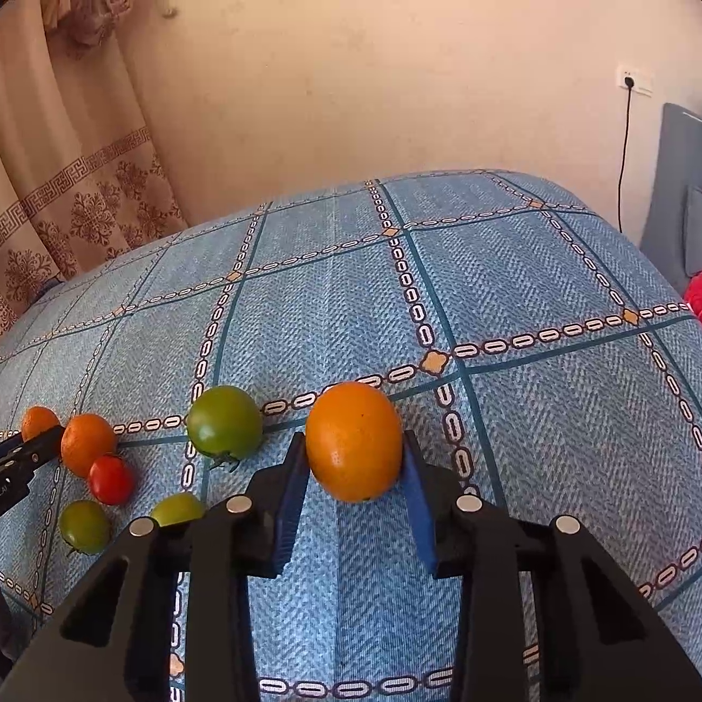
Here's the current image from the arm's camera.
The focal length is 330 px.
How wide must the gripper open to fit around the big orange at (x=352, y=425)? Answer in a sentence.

The breadth of the big orange at (x=352, y=425) is about 3.2 centimeters.

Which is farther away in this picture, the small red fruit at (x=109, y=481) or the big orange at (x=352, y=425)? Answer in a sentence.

Checking the small red fruit at (x=109, y=481) against the big orange at (x=352, y=425), the farther from the camera turns out to be the small red fruit.

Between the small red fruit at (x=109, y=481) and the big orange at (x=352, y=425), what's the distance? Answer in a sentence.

The small red fruit at (x=109, y=481) and the big orange at (x=352, y=425) sit about 12.9 centimeters from each other.

